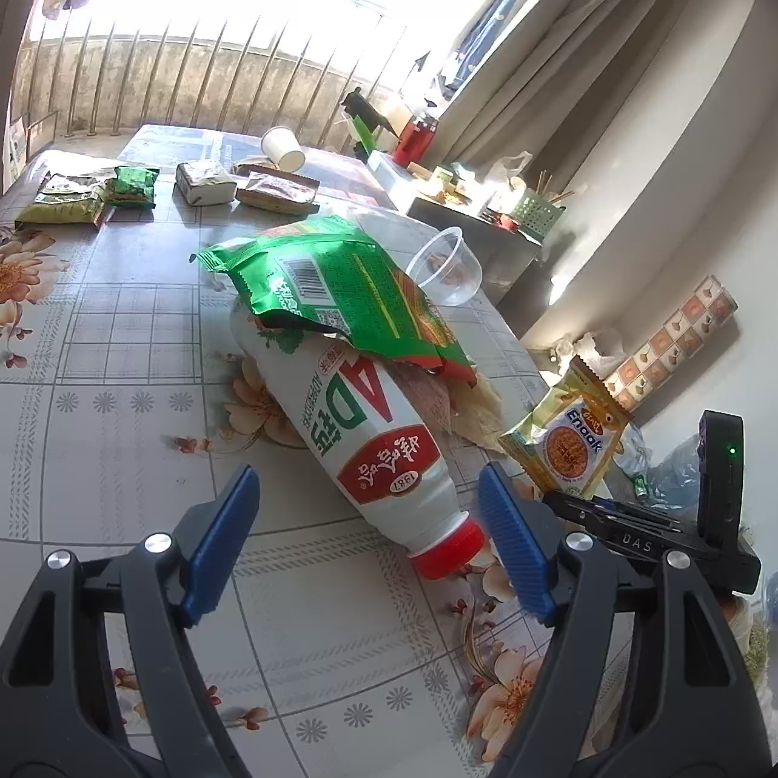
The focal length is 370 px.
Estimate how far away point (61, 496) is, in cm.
13.3
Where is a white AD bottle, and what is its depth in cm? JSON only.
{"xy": [368, 433], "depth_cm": 17.3}
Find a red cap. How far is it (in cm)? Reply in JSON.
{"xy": [447, 551], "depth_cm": 16.7}
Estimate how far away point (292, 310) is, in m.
0.173
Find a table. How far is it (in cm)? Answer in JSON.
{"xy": [65, 384], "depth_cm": 16.8}
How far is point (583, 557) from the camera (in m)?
0.068
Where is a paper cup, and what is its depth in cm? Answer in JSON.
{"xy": [284, 149], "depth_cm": 56.7}
